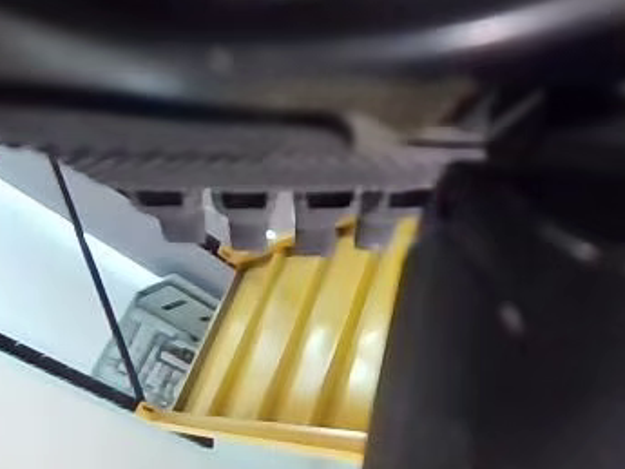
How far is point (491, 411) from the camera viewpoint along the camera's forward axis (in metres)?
0.05

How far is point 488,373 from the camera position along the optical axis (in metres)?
0.05

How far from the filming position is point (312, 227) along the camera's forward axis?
0.368ft

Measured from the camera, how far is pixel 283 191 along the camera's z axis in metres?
0.08

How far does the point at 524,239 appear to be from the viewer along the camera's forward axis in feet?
0.15

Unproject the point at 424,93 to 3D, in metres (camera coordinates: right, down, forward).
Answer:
(0.009, -0.011, 0.047)

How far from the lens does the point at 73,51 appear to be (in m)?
0.05

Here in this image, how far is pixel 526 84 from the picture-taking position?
47 mm

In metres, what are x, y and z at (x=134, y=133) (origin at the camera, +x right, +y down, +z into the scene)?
(-0.018, -0.010, 0.054)

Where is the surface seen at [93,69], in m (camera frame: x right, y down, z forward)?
(-0.018, -0.014, 0.046)

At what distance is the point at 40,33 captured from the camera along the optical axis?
45mm

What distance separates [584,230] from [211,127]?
34 mm

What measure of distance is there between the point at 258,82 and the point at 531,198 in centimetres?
2.5

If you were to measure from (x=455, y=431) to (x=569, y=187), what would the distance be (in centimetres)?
2.4

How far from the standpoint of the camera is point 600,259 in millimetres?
44

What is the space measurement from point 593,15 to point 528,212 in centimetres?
1.5

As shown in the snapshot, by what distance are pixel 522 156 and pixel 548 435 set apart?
0.082 feet
